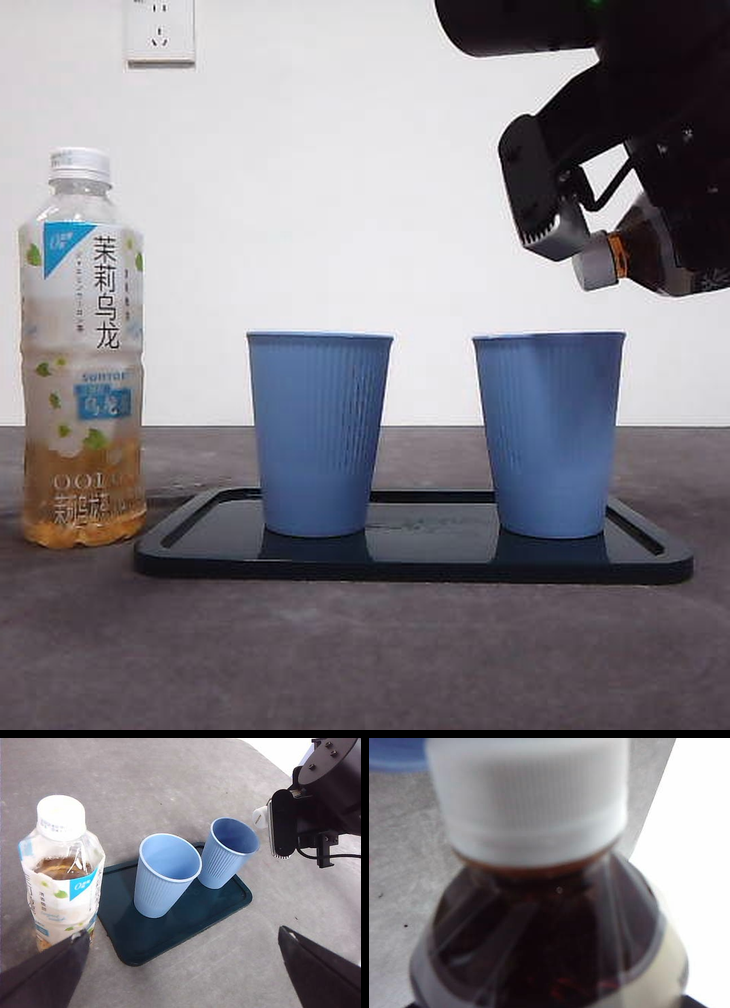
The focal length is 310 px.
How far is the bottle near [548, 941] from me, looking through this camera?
18.0 centimeters.
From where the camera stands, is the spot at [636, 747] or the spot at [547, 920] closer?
The spot at [547, 920].
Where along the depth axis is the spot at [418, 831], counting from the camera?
24.2 centimeters.
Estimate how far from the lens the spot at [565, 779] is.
25.4 centimeters.
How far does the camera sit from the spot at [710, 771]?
54.7 centimeters.
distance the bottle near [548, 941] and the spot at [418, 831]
14.0 centimeters.
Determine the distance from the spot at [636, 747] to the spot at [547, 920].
37.5 centimeters.
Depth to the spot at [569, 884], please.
26.8 centimeters.
